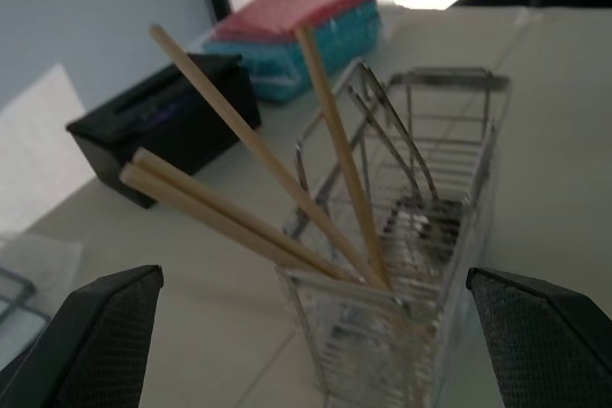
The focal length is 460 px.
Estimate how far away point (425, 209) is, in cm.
37.8
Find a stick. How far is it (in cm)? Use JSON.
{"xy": [314, 211], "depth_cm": 20.5}
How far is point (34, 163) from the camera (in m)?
0.736
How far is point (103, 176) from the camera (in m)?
0.569
